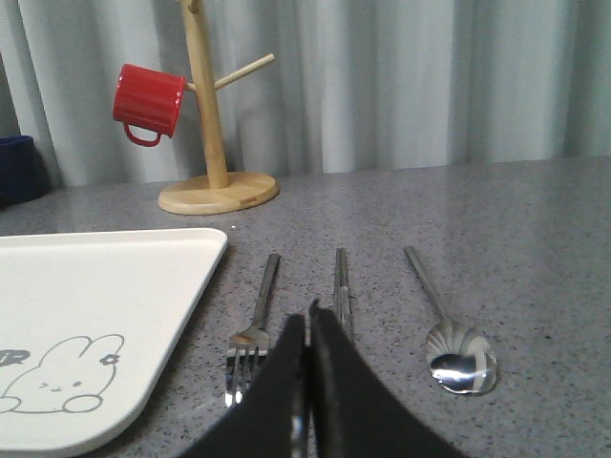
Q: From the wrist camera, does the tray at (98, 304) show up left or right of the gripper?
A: Relative to the end effector, the tray falls on the left.
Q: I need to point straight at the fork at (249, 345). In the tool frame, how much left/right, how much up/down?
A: The in-plane displacement from the gripper axis to the fork at (249, 345) amounts to 34 mm to the left and 92 mm down.
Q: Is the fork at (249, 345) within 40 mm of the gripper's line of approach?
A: No.
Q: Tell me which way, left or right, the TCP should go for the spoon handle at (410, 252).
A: With the gripper as reference, the spoon handle at (410, 252) sits to the right.
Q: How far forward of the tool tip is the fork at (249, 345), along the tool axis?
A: The forward distance from the fingertips along the tool axis to the fork at (249, 345) is 129 mm.
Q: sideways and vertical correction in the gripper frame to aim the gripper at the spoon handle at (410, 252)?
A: In the gripper's frame, pointing the fingers straight at the spoon handle at (410, 252) calls for a shift of 88 mm to the right and 98 mm down.
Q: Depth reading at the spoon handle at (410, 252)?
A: The range from the camera to the spoon handle at (410, 252) is 404 mm.
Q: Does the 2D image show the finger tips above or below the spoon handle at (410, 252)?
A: The finger tips appear below the spoon handle at (410, 252) in the 2D image.
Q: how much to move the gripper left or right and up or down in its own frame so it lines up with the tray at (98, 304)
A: To line the gripper up with the tray at (98, 304) in its own frame, it should move 157 mm to the left and 114 mm down.
